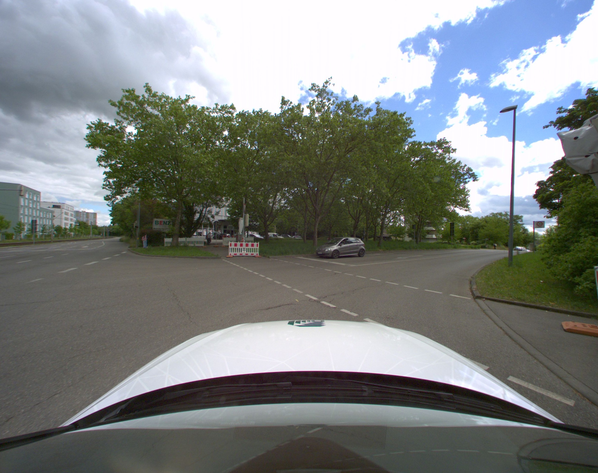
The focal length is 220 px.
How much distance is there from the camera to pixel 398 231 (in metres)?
67.2

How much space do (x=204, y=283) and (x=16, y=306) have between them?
383cm

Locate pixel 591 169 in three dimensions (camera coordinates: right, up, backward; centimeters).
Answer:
(359, 81, -279)

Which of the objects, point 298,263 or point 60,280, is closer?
point 60,280

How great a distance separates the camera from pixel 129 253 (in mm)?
19565

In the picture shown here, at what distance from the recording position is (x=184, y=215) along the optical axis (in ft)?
99.4

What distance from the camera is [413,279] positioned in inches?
323

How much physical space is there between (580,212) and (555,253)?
1.51m

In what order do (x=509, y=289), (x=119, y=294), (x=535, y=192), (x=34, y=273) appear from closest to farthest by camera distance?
(x=119, y=294) → (x=509, y=289) → (x=34, y=273) → (x=535, y=192)

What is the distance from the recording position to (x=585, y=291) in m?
4.77

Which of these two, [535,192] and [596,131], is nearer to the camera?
[596,131]

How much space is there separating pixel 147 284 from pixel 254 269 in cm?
433

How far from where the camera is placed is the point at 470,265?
493 inches

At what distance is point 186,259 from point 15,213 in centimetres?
10485

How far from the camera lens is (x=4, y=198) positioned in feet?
236

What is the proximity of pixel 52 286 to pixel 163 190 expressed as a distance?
1973 centimetres

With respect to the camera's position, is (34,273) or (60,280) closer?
(60,280)

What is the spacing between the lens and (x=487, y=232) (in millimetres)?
61289

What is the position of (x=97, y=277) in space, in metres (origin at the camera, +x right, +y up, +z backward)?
(-7.28, -1.49, -7.90)

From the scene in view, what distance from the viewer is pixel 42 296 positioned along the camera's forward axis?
18.0 ft

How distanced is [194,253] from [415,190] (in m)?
20.0

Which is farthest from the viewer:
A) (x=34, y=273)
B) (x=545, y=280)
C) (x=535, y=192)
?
(x=535, y=192)

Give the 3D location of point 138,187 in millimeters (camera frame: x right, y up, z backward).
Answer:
(-16233, 4642, -22007)
